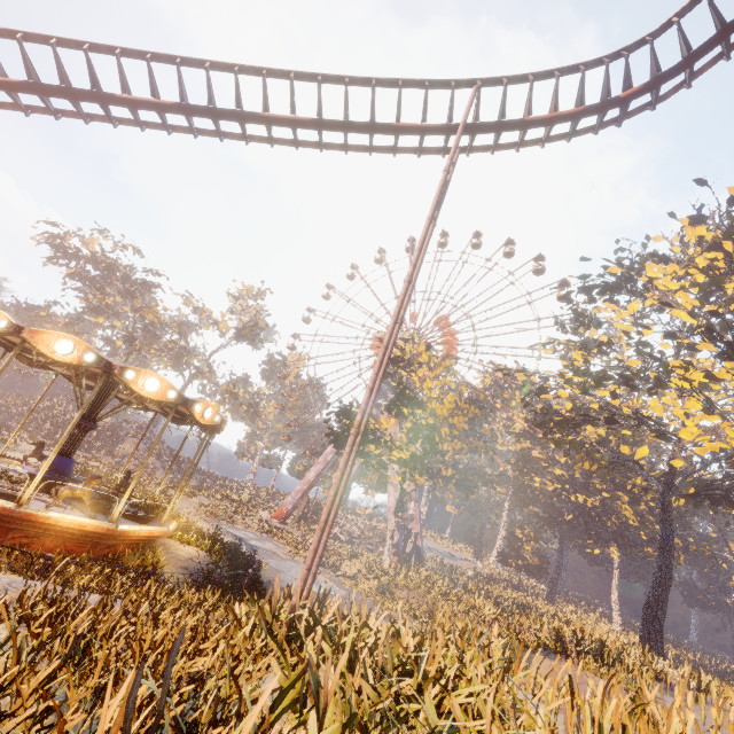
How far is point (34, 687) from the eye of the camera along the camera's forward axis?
3.10 meters

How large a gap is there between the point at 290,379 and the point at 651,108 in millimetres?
72865

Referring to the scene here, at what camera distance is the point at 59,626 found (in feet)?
13.4

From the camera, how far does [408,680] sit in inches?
201

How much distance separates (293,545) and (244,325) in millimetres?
46423

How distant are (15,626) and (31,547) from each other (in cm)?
623

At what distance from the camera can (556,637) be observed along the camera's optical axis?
15727 millimetres

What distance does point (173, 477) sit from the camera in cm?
4438

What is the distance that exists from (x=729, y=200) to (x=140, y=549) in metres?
35.2

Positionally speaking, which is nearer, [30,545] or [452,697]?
[452,697]

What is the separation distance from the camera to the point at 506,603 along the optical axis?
31844 mm

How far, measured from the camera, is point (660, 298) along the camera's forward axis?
28.0 meters

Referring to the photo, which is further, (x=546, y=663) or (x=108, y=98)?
(x=546, y=663)

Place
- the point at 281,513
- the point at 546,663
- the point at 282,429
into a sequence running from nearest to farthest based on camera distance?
1. the point at 546,663
2. the point at 281,513
3. the point at 282,429

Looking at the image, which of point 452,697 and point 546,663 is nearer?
point 452,697

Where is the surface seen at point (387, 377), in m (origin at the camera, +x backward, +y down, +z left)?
(-34.25, 1.02, -1.87)

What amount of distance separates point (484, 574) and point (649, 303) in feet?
163

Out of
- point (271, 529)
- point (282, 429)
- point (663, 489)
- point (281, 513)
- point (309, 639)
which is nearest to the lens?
point (309, 639)

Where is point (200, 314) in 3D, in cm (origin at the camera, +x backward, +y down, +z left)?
(-5578, -793, 2536)

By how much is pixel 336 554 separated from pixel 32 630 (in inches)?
1015

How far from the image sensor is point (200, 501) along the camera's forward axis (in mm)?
34562

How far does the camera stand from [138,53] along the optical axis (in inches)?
457

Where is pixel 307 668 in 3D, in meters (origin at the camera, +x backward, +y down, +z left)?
(-3.80, 3.12, 0.61)
